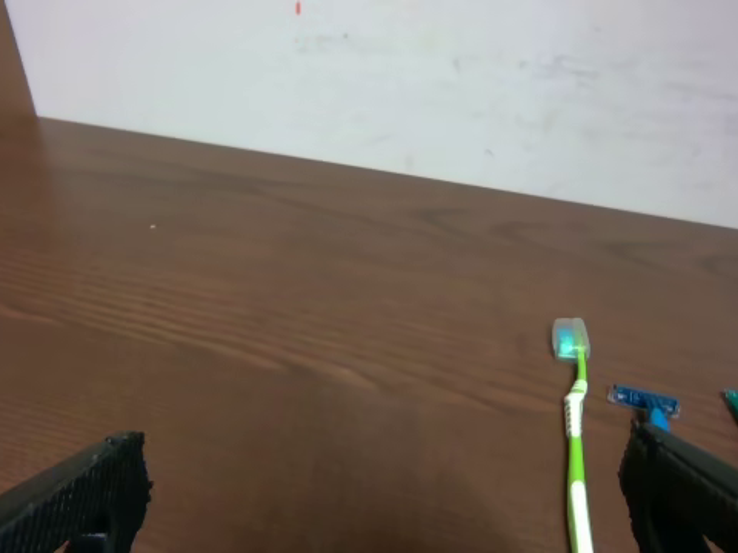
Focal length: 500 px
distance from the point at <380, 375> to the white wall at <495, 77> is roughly 15 inches
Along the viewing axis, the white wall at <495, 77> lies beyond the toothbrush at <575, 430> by 10 inches.
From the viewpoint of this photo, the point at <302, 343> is 14 inches away.
